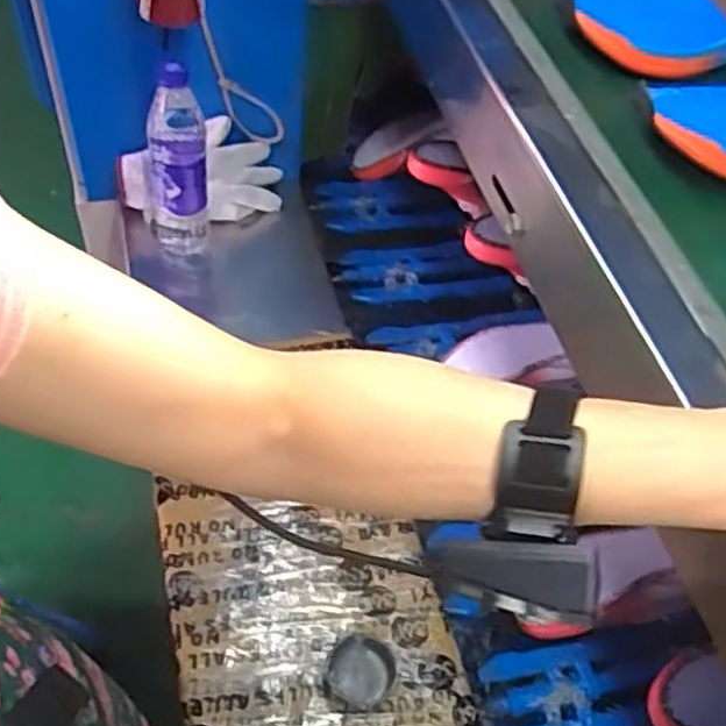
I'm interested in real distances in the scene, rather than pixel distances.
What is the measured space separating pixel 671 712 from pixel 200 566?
1.366ft

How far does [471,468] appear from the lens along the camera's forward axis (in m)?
0.372

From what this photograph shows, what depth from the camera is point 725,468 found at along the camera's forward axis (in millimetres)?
350

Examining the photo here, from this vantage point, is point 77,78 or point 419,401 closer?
point 419,401

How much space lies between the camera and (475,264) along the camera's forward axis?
3.491 ft

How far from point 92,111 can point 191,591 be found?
57.0cm

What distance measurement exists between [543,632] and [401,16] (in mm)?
611

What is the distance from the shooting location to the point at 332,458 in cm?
38.2

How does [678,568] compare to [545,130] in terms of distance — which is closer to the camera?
[545,130]

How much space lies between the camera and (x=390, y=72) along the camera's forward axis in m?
1.100

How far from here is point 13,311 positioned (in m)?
0.273

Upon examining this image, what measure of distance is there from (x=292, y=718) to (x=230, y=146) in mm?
685

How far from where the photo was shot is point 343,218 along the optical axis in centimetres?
113.7

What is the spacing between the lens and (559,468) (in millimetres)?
358

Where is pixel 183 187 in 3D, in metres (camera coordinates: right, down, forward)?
(-0.202, -0.194, 0.947)

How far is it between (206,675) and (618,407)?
455 millimetres

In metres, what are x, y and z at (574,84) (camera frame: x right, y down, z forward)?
(0.155, -0.203, 0.630)

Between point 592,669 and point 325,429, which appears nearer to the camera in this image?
point 325,429

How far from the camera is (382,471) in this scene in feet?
1.246

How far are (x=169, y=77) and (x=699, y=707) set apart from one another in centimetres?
75.9

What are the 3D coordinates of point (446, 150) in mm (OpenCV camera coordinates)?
(101, -255, 1031)

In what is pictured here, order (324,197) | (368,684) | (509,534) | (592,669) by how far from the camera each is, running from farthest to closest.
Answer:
(324,197) → (592,669) → (368,684) → (509,534)

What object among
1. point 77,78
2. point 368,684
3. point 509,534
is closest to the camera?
point 509,534
